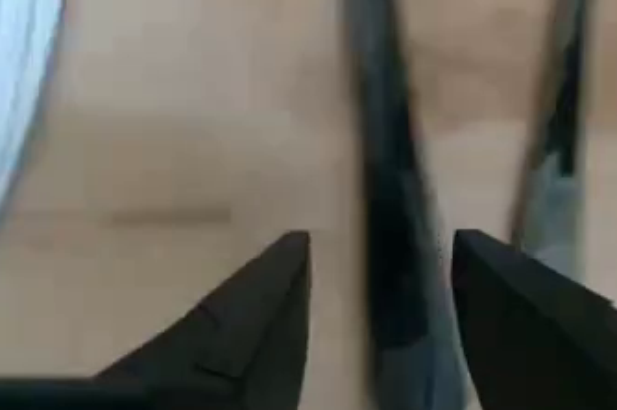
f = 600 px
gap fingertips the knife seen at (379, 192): 2.0 cm.
